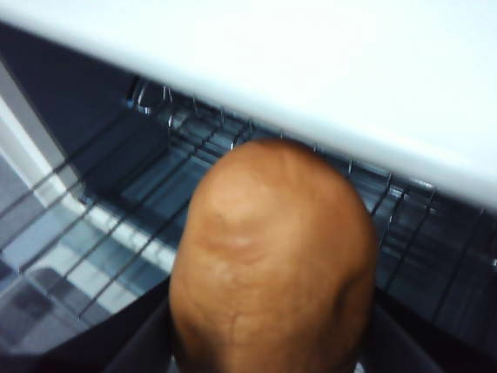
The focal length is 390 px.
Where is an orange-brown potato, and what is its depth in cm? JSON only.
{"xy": [271, 288], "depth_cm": 8.0}
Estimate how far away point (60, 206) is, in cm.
27.5
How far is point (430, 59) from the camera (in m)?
0.073
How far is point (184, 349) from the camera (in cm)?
9.7
